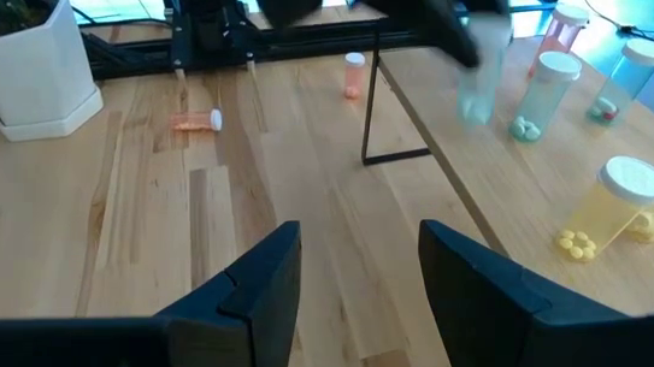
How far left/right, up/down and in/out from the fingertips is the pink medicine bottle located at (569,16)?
It's 18.0 cm to the right, 6.1 cm up and 23.7 cm forward.

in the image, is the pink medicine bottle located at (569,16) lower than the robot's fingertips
No.

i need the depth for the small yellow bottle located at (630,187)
17.8 cm.

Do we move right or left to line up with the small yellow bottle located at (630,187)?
Right!

